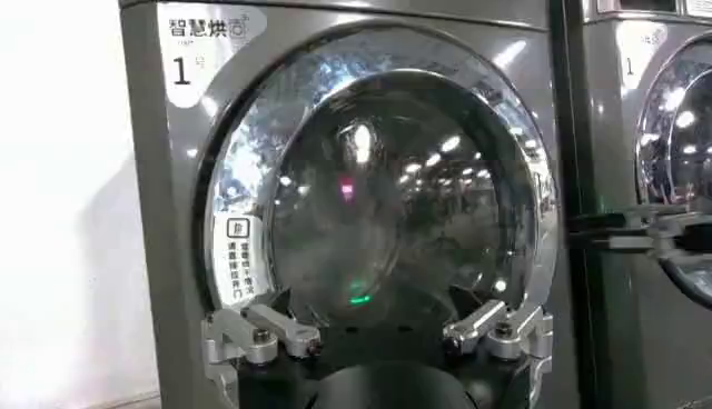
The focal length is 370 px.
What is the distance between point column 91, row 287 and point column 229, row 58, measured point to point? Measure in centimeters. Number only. 99.5
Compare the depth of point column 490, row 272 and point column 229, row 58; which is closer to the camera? point column 229, row 58
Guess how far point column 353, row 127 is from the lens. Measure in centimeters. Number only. 53.9
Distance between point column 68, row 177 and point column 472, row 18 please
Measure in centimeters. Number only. 114.2
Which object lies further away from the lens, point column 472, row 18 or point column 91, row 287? point column 91, row 287
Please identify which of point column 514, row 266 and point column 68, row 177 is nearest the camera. point column 514, row 266
